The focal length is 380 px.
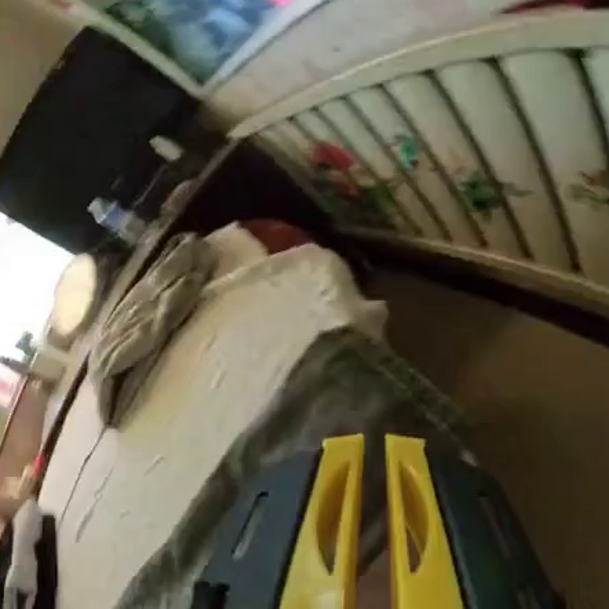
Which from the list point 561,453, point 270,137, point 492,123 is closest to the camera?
point 492,123

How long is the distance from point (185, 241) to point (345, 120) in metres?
0.551

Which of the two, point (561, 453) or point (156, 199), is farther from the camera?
point (156, 199)

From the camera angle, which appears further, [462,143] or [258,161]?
[258,161]

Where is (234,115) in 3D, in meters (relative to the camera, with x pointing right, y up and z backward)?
(-0.304, 0.817, -1.618)

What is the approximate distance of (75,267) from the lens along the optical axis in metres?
1.837

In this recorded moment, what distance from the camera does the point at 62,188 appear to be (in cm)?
168.4

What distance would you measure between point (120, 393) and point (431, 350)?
45.76 inches

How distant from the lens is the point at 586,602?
624mm

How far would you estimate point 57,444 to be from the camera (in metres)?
1.334

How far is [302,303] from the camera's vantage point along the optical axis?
51.6 cm

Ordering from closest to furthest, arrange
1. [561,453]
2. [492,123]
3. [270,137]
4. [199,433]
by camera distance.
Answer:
[199,433], [492,123], [561,453], [270,137]

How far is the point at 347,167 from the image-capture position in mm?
1293

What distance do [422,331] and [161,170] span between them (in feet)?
4.465

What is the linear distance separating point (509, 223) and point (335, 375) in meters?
0.792

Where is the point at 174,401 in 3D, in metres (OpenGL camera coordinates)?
(-0.231, -0.156, -0.648)

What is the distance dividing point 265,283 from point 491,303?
1.152m

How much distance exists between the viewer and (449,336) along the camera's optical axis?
1.498 meters

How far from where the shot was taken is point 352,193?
1456mm

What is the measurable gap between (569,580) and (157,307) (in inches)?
50.55

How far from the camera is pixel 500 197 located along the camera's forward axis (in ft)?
2.834

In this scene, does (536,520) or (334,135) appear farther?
(334,135)

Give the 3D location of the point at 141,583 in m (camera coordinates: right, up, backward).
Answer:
(-0.232, -0.337, -0.392)
